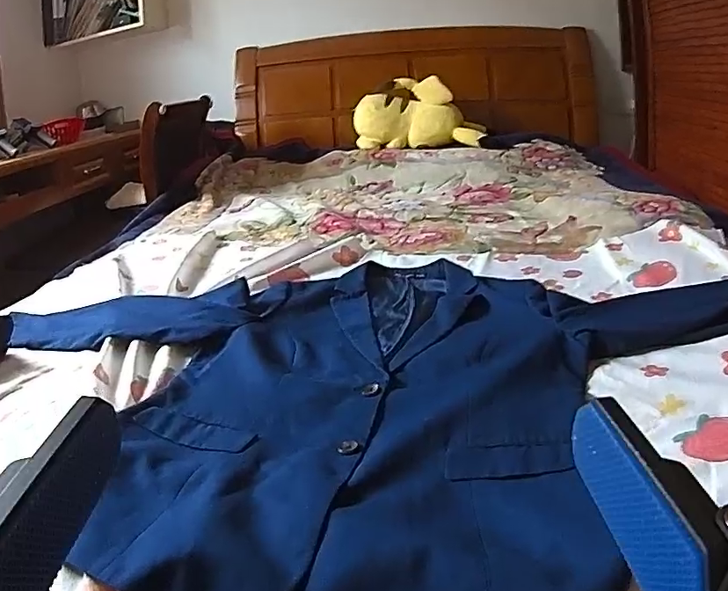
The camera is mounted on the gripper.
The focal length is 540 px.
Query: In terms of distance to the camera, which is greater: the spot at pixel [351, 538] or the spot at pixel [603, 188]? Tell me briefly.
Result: The spot at pixel [603, 188] is further away.
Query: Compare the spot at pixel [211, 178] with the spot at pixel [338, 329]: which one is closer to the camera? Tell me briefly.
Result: That would be the spot at pixel [338, 329].
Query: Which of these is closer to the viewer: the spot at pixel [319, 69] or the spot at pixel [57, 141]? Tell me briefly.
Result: That would be the spot at pixel [57, 141].
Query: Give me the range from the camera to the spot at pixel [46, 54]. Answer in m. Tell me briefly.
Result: The spot at pixel [46, 54] sits about 1.89 m away.
